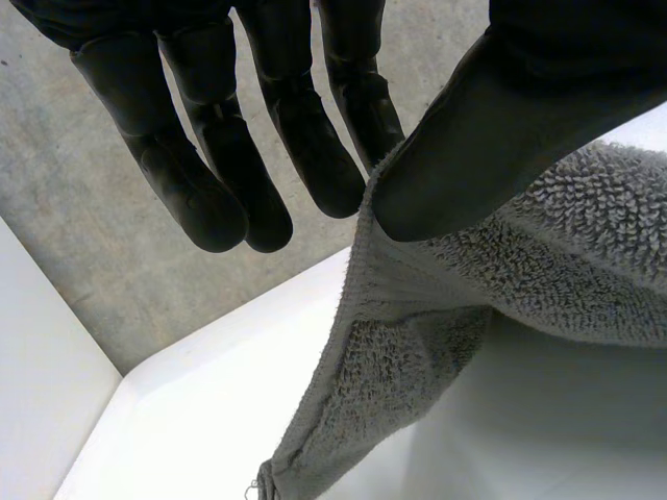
What is the depth value of point x=44, y=409? Answer in meters. No need to be exact. Digits only.

0.48

Depth reading at point x=88, y=314? Answer in meters. No need to be exact. Digits only.

0.65

Point x=549, y=435 is how far from point x=542, y=471? Answer in meters. No need to be exact. Digits only.

0.02

Can you tell how far point x=549, y=435 is from the camera? Answer in meters. No need to be exact. Digits only.

0.21

Point x=133, y=429 — depth? Answer in meters. No need to be exact. Digits only.

0.46

Which has the larger depth value, point x=542, y=471 or point x=216, y=374?

point x=216, y=374

